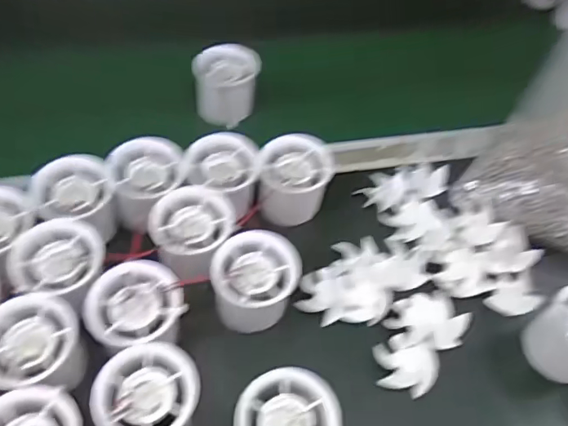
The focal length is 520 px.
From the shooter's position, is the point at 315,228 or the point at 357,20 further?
the point at 357,20

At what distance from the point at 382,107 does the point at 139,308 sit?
0.593 metres

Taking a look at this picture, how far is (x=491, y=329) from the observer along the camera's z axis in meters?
0.409

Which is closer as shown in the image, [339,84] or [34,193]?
[34,193]

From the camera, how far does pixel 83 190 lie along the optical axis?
0.379 metres

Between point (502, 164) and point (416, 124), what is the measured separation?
0.363 meters

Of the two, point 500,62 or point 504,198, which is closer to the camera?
point 504,198

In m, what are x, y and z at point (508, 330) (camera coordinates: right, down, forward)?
(0.172, 0.090, 0.406)

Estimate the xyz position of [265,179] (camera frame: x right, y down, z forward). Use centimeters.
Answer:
(-1.4, -2.6, 40.4)

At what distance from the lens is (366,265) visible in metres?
0.408

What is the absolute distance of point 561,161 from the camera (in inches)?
17.04

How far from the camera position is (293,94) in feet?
2.773

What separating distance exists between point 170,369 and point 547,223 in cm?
31.9

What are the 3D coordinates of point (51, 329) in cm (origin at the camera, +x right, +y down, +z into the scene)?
(-14.6, 7.3, 31.9)

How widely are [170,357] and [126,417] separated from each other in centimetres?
4.1

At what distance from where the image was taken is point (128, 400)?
11.90 inches

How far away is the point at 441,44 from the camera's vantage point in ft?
2.552

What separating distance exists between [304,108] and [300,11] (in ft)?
0.488

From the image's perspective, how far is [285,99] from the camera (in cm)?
84.6

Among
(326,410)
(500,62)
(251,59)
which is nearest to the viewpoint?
(326,410)

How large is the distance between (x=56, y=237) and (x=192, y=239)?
0.093 meters

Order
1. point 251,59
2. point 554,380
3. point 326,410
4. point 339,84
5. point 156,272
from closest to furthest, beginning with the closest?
point 326,410, point 156,272, point 554,380, point 251,59, point 339,84

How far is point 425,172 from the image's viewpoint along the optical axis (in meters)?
0.476
